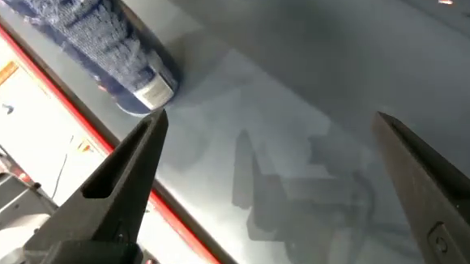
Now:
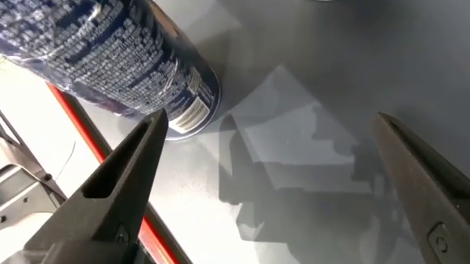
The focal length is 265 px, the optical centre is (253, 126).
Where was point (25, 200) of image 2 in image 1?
[16, 206]
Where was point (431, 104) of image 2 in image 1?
[335, 69]
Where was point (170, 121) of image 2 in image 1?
[139, 94]
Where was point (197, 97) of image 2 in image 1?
[158, 75]
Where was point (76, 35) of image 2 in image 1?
[70, 9]
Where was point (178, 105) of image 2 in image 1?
[143, 78]
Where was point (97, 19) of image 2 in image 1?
[83, 3]
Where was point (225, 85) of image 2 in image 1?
[183, 74]
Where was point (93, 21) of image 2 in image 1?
[81, 4]
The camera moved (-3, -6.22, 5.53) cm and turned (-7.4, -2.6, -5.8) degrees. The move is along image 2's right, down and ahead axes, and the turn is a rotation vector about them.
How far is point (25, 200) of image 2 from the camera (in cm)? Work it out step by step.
Match in image 1: (16, 206)
Lens distortion: small
Without the rotation = (16, 206) rotated by (7.4, 2.6, 5.8) degrees = (37, 146)
Disparity in y = 146 - 200 = -54 px
Pixels from centre = 146 - 126 = 20 px
Depth = (focal length * move down - pixels from centre * move ahead) / disparity = (265 * (-6.22) - 20 * 5.53) / (-54) = (-1648.3 - 110.6) / (-54) = -1758.9 / (-54) = 32.6 cm
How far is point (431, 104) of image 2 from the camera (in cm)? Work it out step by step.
Match in image 1: (335, 69)
Lens distortion: small
Without the rotation = (335, 69) rotated by (7.4, 2.6, 5.8) degrees = (359, 41)
Disparity in x = 359 - 431 = -72 px
Pixels from centre = 359 - 253 = 106 px
Depth = (focal length * move right - pixels from centre * move ahead) / disparity = (265 * (-3) - 106 * 5.53) / (-72) = (-795 - 586.18) / (-72) = -1381.18 / (-72) = 19.2 cm
